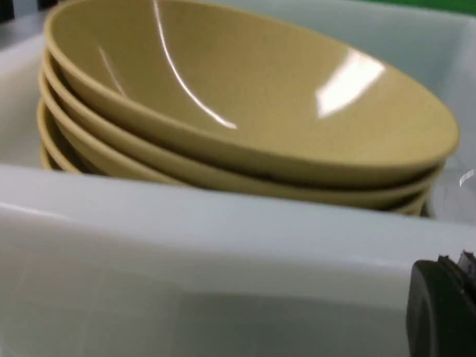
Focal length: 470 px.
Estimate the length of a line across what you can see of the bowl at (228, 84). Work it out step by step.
True size ≈ 19.3 cm
Edge pixels: (46, 38), (453, 149)
Size in pixels = √((453 - 46)² + (149 - 38)²) = 422 px
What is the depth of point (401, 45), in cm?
59.5
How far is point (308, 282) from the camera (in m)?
0.137
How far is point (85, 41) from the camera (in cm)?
26.4
